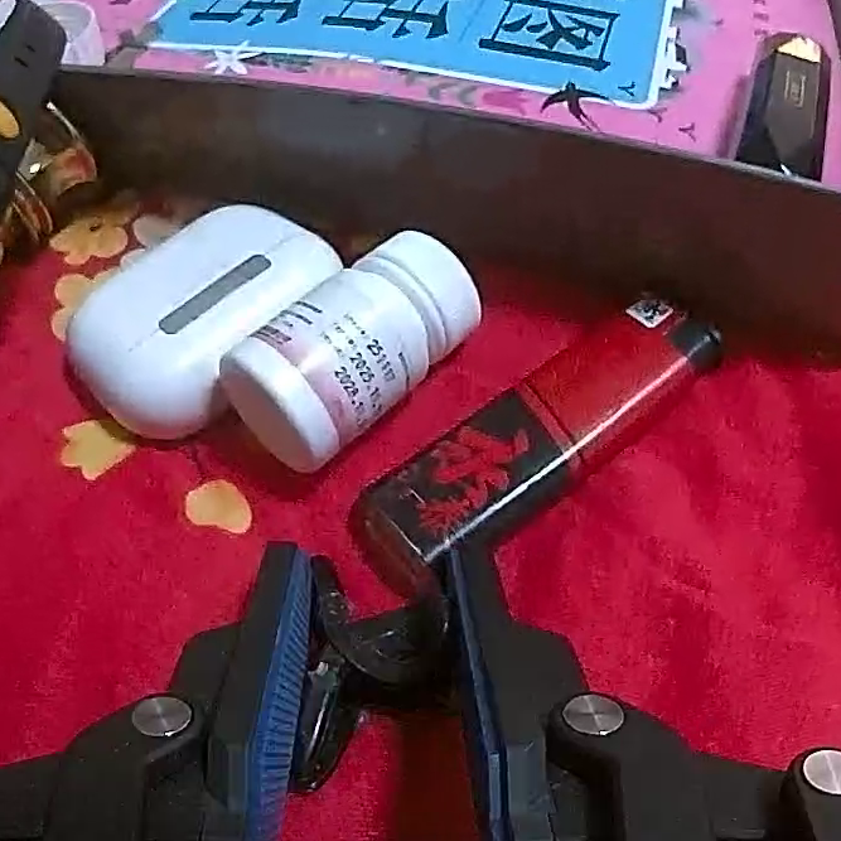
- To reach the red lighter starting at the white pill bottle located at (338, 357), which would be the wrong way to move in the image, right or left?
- left
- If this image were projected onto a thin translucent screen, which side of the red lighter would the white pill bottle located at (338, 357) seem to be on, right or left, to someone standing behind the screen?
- right
